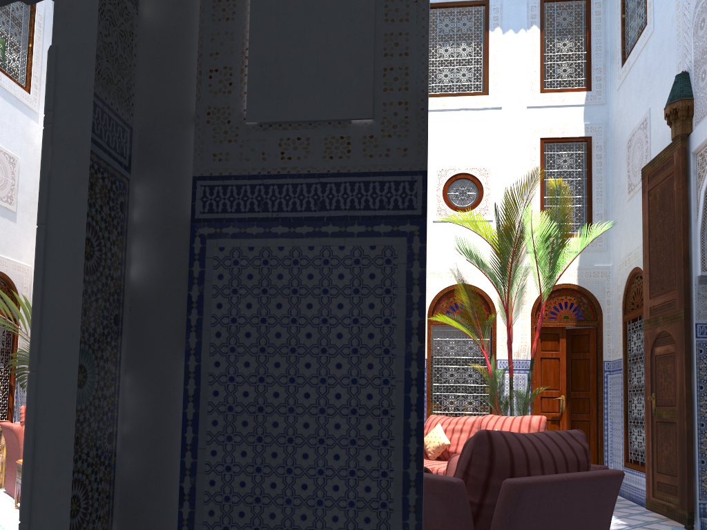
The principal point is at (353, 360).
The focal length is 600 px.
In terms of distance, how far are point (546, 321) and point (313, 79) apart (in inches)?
190

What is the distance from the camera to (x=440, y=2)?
5996 millimetres

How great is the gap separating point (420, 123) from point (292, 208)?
0.98 ft

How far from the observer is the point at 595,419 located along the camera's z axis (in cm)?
555

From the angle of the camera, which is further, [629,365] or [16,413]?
[16,413]

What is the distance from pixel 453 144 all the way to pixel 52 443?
562 cm

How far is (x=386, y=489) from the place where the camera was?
1.13 metres

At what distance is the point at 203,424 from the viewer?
3.88 ft

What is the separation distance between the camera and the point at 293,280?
118 cm

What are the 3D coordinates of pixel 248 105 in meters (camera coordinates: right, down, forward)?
(-0.21, -0.51, 1.22)

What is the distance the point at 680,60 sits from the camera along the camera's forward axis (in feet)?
13.4

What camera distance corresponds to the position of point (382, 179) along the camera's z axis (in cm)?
118

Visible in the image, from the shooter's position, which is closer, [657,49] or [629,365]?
[657,49]

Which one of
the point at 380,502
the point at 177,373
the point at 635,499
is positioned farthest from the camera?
the point at 635,499

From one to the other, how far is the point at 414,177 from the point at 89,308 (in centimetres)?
66

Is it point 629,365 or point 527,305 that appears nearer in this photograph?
point 629,365

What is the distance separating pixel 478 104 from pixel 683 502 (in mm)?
4054

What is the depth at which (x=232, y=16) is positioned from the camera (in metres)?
1.24

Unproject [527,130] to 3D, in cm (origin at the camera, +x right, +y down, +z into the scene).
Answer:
(166, -220, 579)

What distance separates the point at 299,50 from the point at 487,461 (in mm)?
1169

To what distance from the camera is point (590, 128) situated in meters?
5.72

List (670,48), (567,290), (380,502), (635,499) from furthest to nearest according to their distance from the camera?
(567,290), (635,499), (670,48), (380,502)

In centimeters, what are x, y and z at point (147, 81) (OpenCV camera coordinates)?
(-43, -58, 127)
